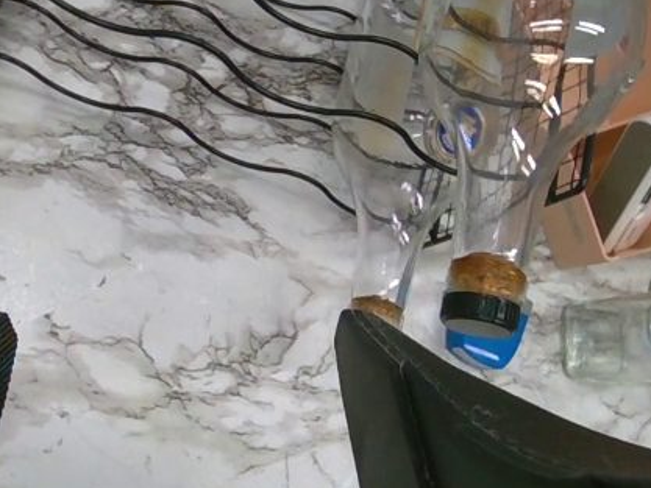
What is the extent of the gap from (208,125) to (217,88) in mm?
26

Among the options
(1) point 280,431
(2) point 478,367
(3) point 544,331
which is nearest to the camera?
(1) point 280,431

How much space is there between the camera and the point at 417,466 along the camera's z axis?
0.335 feet

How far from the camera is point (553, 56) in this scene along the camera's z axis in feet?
0.928

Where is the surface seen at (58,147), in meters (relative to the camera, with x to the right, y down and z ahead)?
(-0.153, -0.056, 0.367)

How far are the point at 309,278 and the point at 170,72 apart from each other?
6.02 inches

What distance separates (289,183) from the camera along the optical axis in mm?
426

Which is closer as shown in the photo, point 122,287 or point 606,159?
point 122,287

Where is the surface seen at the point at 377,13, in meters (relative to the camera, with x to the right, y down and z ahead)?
(0.029, -0.139, 0.417)

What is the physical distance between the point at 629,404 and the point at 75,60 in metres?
0.438

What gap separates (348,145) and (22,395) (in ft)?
0.752

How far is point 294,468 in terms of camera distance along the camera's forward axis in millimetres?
396

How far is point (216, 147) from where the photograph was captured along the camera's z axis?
40.9 centimetres

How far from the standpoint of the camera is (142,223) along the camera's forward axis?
0.381 m

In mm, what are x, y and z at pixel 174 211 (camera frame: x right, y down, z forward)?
(-90, -19, 390)

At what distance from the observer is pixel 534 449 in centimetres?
7.8

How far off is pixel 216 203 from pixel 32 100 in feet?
0.403

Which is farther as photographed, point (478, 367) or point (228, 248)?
point (478, 367)

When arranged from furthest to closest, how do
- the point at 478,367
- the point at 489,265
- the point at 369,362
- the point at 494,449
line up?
the point at 478,367
the point at 489,265
the point at 369,362
the point at 494,449

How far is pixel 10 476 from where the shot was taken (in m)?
0.327

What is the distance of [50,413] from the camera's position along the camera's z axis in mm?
341

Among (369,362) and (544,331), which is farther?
(544,331)

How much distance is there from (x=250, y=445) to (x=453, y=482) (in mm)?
315
